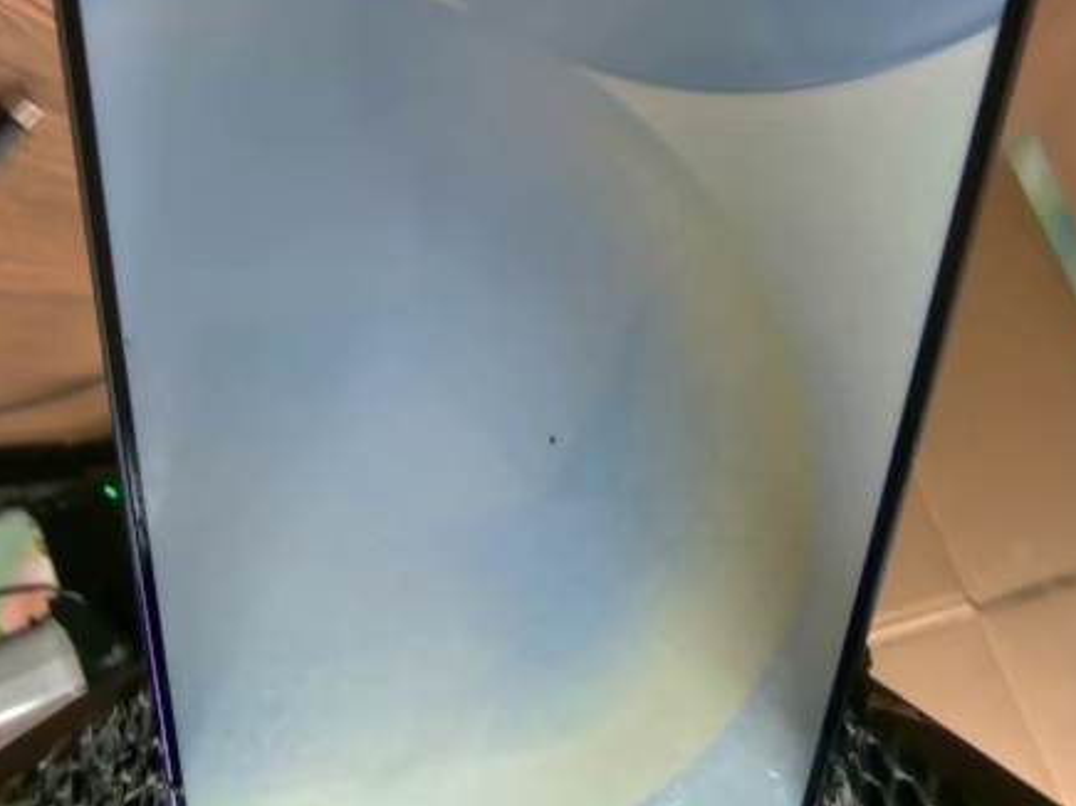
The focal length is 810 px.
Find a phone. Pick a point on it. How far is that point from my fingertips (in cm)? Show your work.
Where the fingertips would meet: pixel (501, 708), depth ≈ 9.5 cm
Phone: pixel (533, 226), depth ≈ 6.9 cm
Forward = object depth - fingertip depth = 6.9 - 9.5 = -2.6 cm
Right of the fingertips ≈ 0.3 cm
Down from the fingertips ≈ -5.1 cm
Total distance = √(forward² + right² + down²) = √((-2.6)² + 0.3² + (-5.1)²) = 5.7 cm
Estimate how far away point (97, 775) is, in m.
0.075
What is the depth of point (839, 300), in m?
0.072
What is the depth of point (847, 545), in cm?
8.0
